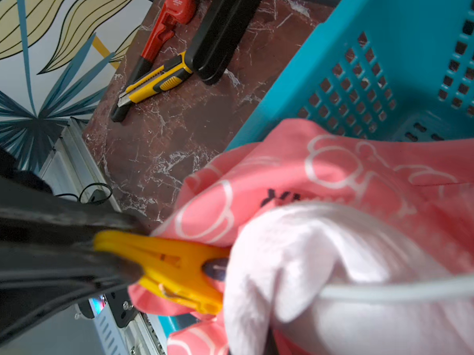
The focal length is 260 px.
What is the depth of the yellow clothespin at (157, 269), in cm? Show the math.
Physical size ≈ 1.8 cm
Opposite edges: (154, 293), (163, 238)
Apparent size = √((163 - 154)² + (293 - 238)²) = 56 px
Depth = focal length · physical size / apparent size = 260 · 1.8 / 56 = 8.4 cm
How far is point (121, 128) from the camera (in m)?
0.44
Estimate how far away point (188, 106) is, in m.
0.36
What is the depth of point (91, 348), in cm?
37.4
